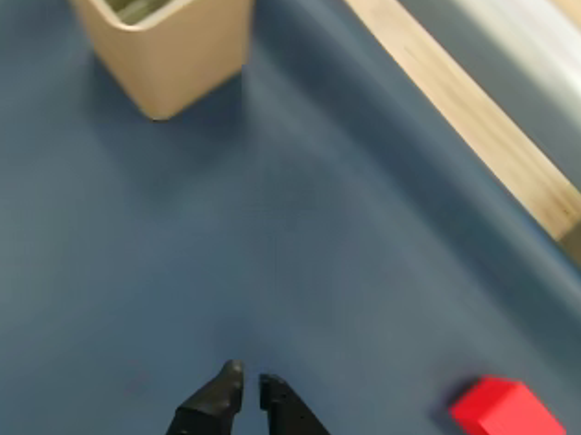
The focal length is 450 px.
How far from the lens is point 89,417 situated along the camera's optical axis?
232 mm

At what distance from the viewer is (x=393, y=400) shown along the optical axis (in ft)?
0.877

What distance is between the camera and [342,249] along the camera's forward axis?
0.927 ft

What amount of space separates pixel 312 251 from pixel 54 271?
155 mm

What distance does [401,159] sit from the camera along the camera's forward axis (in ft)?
1.007

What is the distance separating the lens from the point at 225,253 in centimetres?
26.7

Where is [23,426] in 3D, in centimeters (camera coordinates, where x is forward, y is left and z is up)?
(22.6, 15.0, -11.7)

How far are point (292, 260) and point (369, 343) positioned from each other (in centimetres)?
6.7

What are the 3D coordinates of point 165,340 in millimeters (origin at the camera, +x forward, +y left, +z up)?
(248, 72, -71)

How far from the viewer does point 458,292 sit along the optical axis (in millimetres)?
292

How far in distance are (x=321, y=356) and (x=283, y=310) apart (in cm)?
3.5

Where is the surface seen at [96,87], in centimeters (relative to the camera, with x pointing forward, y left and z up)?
(28.9, 12.5, 8.3)

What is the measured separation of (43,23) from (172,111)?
4.27 inches

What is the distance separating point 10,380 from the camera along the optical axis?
231mm

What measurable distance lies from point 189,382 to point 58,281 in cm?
9.8

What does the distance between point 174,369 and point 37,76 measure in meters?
0.206

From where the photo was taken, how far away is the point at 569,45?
25.6cm

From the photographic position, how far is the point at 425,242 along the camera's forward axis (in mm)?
295
